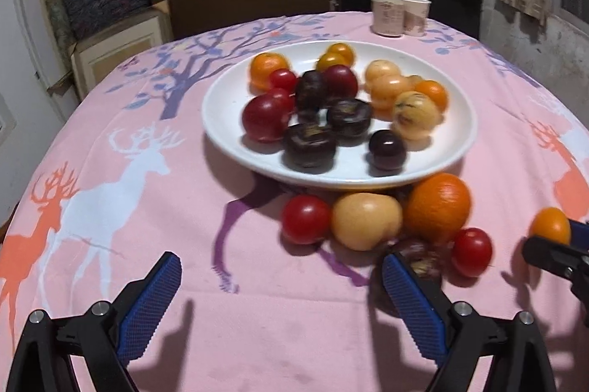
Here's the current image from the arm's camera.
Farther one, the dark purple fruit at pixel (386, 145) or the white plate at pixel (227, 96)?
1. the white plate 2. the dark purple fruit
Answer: 1.
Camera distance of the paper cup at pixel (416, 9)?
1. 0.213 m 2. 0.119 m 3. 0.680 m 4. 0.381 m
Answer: 4.
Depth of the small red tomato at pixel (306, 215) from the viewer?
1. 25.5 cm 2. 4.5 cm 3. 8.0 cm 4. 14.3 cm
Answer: 4.
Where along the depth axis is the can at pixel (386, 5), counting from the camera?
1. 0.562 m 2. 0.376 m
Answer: 2.
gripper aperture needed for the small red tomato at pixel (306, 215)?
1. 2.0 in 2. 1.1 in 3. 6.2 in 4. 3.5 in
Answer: 2.
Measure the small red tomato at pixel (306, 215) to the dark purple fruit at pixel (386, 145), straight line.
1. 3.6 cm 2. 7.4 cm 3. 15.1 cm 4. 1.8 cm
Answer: 2.
